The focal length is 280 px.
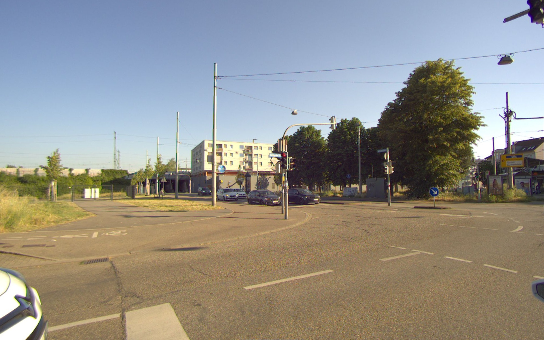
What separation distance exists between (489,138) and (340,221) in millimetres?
39479

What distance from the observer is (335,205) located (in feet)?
64.8

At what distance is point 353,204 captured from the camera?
67.2ft

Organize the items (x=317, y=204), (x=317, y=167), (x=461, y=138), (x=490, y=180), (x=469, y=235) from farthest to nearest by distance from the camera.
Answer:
(x=317, y=167) > (x=461, y=138) > (x=490, y=180) > (x=317, y=204) > (x=469, y=235)

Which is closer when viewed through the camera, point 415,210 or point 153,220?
point 153,220

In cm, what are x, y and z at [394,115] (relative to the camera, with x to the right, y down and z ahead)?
(1445, -658, 3356)

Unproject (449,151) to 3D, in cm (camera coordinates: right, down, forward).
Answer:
(1978, -225, 3150)

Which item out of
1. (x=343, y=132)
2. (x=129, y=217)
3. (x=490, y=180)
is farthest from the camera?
(x=343, y=132)

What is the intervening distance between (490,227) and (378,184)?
94.7 feet

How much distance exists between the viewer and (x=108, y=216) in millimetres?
13248

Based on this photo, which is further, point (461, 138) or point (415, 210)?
point (461, 138)

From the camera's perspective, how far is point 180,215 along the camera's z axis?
44.3 feet

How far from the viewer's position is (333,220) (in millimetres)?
12087

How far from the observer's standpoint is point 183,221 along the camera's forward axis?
11.9 meters

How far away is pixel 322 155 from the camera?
170 ft

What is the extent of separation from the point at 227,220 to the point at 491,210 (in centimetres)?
1298

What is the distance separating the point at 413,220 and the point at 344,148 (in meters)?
38.6

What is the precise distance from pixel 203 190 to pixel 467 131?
43.7m

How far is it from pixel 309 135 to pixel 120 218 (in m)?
47.6

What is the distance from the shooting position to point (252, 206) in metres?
19.2

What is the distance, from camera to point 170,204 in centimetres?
2038

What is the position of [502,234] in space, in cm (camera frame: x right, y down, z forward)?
(637, 167, 778)

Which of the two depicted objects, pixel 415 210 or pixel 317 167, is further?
pixel 317 167
